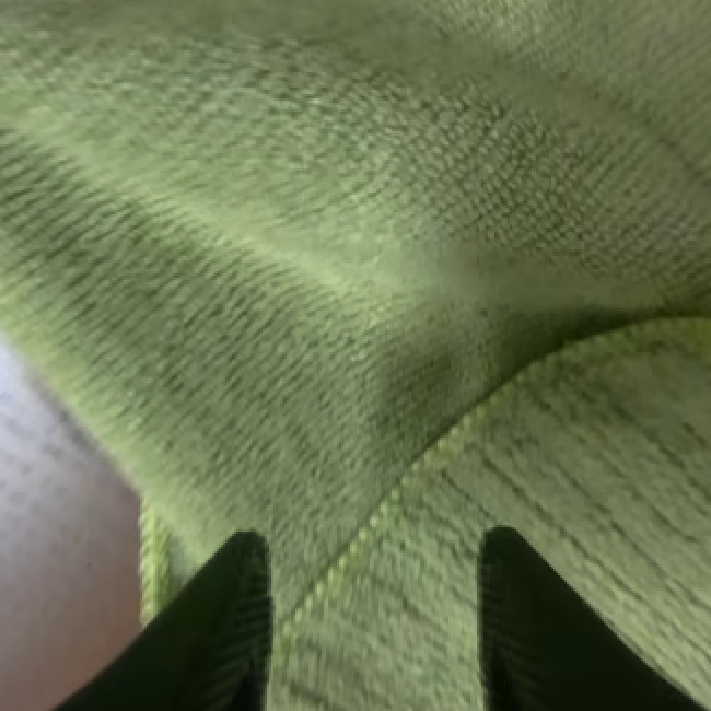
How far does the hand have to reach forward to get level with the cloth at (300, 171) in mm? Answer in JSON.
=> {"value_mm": 35}
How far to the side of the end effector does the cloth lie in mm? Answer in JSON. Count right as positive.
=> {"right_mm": -10}
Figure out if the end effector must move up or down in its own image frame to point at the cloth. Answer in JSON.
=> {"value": "up"}
